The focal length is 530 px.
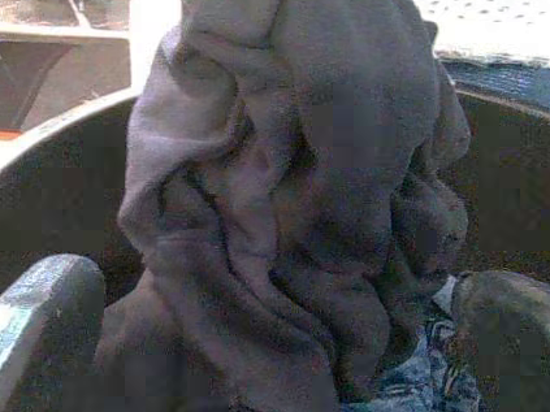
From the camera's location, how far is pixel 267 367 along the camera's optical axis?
231 mm

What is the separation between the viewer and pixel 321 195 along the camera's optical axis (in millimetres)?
214

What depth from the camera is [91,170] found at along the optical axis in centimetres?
25.0

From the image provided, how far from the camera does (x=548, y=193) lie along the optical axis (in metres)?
0.28

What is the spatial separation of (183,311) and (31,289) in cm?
17.0

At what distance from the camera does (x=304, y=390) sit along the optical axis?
225mm

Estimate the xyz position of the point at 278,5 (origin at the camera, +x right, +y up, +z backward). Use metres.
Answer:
(0.001, 0.067, -0.182)

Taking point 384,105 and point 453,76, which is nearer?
point 384,105

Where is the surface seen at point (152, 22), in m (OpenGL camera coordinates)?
(-0.069, 0.103, -0.297)

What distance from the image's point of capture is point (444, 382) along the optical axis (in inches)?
12.24

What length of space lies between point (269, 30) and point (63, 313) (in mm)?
135

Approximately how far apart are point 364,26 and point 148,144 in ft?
0.32

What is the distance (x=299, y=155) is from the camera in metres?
0.21

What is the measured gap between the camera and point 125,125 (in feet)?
0.81

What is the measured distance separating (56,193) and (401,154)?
153 mm

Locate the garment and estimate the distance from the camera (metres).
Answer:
(295, 178), 0.217 metres

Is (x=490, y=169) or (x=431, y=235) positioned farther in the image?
(x=490, y=169)

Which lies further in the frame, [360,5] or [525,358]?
[360,5]
